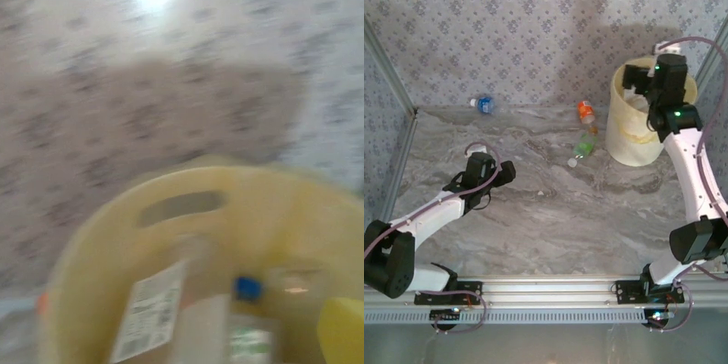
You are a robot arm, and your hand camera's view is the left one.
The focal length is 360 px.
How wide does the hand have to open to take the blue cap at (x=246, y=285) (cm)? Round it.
3 centimetres
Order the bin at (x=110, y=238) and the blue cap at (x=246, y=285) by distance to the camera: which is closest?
The bin
